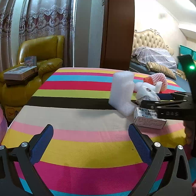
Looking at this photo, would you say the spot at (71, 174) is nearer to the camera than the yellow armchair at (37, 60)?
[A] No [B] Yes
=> B
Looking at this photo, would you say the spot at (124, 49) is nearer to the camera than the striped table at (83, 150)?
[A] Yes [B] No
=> B
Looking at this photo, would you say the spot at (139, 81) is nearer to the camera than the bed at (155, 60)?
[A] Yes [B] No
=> A
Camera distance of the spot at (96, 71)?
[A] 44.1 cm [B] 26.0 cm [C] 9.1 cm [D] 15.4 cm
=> A
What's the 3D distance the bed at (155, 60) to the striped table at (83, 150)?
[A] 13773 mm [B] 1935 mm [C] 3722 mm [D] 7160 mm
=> B
